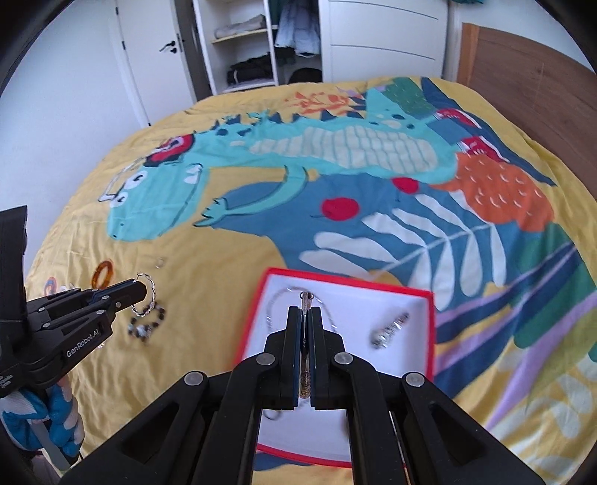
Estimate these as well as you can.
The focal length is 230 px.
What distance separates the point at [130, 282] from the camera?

Roughly 16.5 centimetres.

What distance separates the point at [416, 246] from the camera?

Roughly 31.1 centimetres.

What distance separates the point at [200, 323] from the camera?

Roughly 27.9 centimetres.

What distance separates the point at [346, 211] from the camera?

Roughly 36.3 centimetres.

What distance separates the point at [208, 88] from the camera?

Roughly 140.1 centimetres.

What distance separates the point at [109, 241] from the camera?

Roughly 38.5 centimetres.

